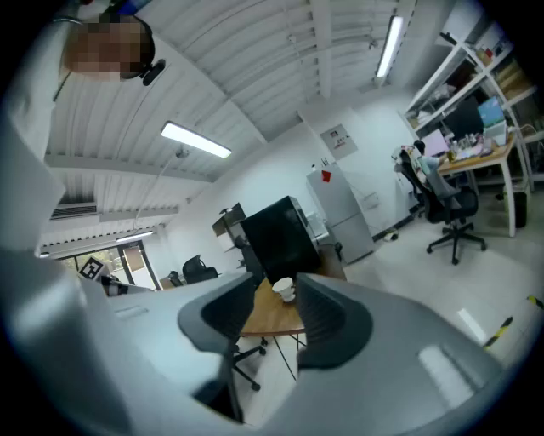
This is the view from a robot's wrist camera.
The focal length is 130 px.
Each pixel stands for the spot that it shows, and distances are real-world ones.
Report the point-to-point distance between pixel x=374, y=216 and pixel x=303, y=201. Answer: 1.32 m
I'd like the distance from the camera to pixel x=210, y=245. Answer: 3.30 m
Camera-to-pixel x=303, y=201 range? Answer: 2.41 m
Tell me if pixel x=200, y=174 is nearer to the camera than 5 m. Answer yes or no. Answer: yes
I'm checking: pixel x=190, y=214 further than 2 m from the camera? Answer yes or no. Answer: yes
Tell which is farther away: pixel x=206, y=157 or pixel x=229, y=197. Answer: pixel x=229, y=197
